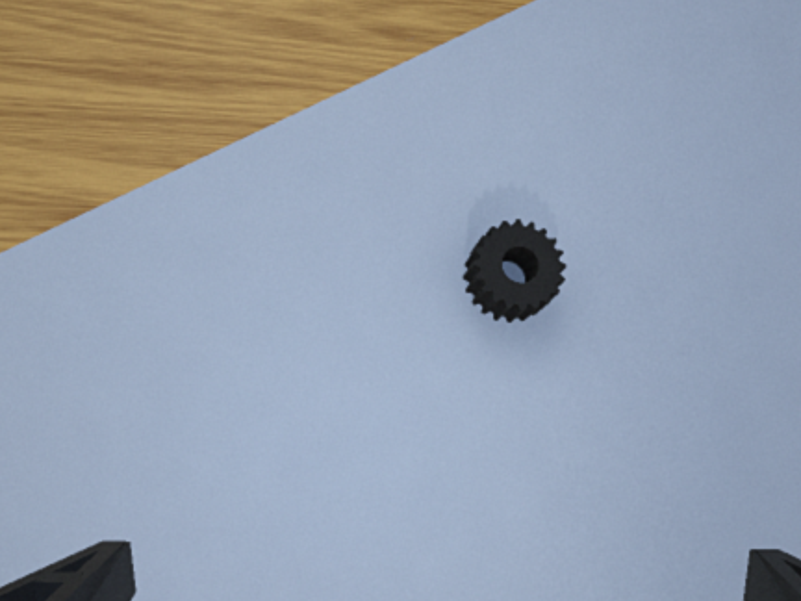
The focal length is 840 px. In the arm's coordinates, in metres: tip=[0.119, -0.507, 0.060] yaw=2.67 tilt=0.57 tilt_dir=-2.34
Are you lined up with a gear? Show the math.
Gear: at (527, 258)
Where the gripper would land: (347, 553)
Gap right in the picture ≈ 0.058 m
Gap up in the picture ≈ 0.100 m
Picture right, in the arm's axes = (cos(yaw), sin(yaw)) = (cos(2.67), sin(2.67)) = (-0.891, 0.454)
Picture up, in the arm's axes = (-sin(yaw), cos(yaw)) = (-0.454, -0.891)
Move = gap right * picture right + gap up * picture up = 0.058 * (-0.891, 0.454) + 0.100 * (-0.454, -0.891) = (-0.097, -0.063) m
Goal = tip + move = (0.119, -0.507) + (-0.097, -0.063) = (0.022, -0.570) m
Distance to move = sqrt((-0.097)^2 + (-0.063)^2) = 0.116 m
Lined up (within 0.02 m)? 0.116 >= 0.02, so no
